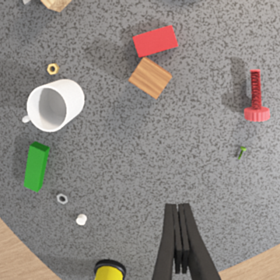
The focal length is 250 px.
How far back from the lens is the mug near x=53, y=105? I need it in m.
0.471 m
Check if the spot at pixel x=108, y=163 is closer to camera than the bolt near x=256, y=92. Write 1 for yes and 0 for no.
0
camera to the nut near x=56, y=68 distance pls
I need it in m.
0.438 m
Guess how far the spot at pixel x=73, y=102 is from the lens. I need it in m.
0.408 m
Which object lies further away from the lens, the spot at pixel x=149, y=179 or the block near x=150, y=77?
the spot at pixel x=149, y=179
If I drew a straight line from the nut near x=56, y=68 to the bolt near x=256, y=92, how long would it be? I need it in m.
0.371 m
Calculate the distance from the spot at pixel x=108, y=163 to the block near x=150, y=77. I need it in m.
0.213 m
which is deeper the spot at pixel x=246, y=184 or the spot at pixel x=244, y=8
the spot at pixel x=246, y=184
